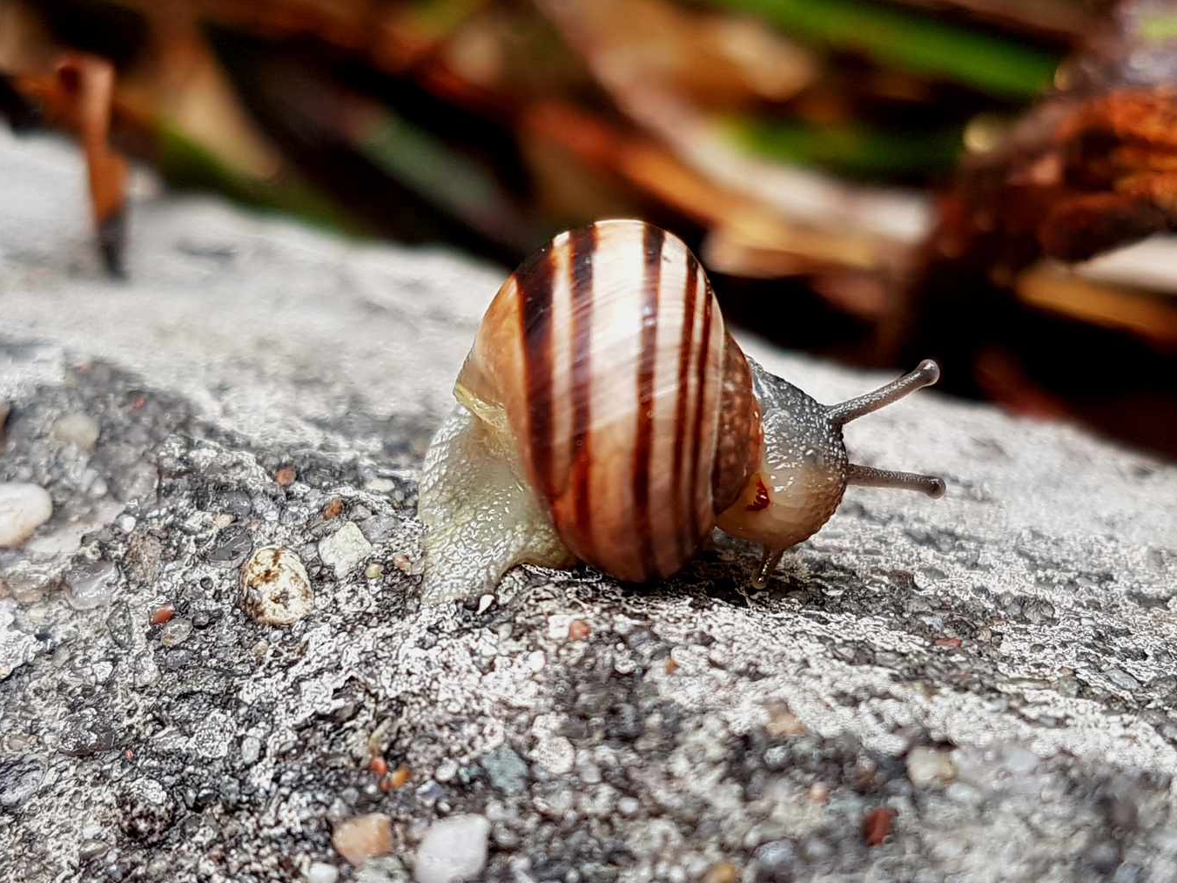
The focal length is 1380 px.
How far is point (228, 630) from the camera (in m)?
0.07
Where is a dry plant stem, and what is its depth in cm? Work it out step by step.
Location: (97, 149)
Edge pixels: (83, 54), (118, 277)
Span in the image = √((118 − 83)² + (277 − 54)²) = 226 px
Physical span ≈ 1.6 cm
Distance = focal length × physical span / span in the image = 1380 × 1.6 / 226 = 9.8 cm
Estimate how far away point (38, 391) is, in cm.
7.9
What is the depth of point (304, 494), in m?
0.07
